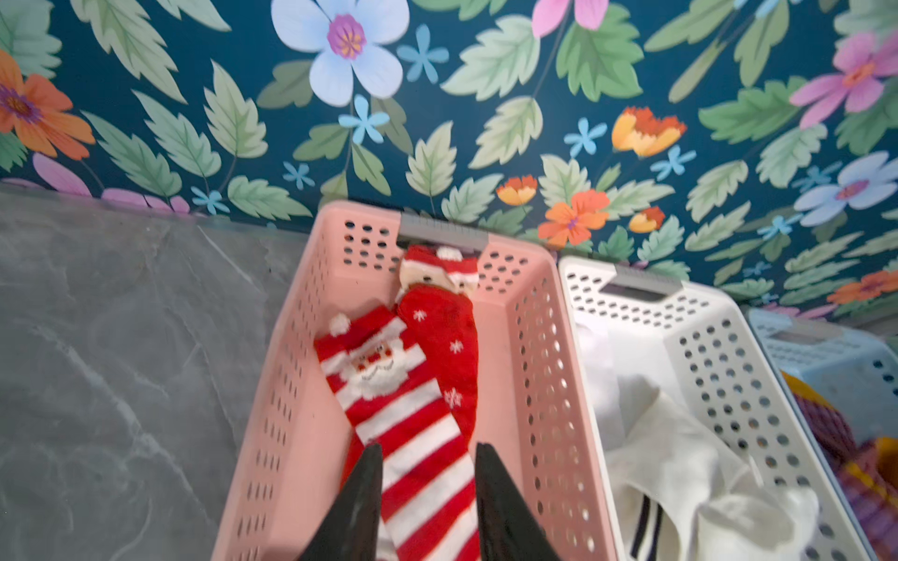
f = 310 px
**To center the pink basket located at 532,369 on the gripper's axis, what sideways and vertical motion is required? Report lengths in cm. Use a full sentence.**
Move the gripper 9 cm to the right and 11 cm down.

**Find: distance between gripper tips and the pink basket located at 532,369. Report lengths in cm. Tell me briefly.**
21 cm away.

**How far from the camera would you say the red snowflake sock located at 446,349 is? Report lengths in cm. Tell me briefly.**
That's 28 cm.

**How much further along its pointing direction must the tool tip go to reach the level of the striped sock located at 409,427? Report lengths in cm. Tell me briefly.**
10 cm along the approach axis.

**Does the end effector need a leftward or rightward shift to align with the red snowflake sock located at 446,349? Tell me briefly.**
It's right for the red snowflake sock located at 446,349.

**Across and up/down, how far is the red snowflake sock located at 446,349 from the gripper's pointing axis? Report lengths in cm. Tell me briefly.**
It's 1 cm to the right and 9 cm down.

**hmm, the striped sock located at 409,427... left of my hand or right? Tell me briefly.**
From what I can see, left.

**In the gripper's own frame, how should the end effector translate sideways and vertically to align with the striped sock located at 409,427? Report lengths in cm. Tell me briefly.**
Go 2 cm to the left and 11 cm down.

